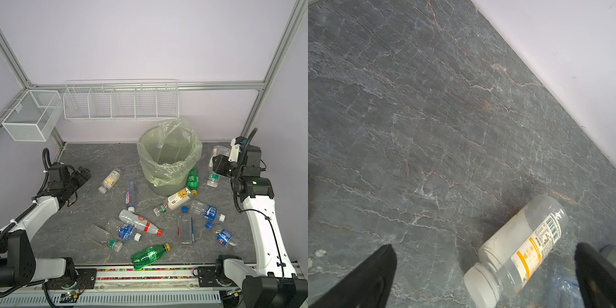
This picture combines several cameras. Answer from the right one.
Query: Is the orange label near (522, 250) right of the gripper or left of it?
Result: Right.
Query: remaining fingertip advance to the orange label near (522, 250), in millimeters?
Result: 70 millimeters.
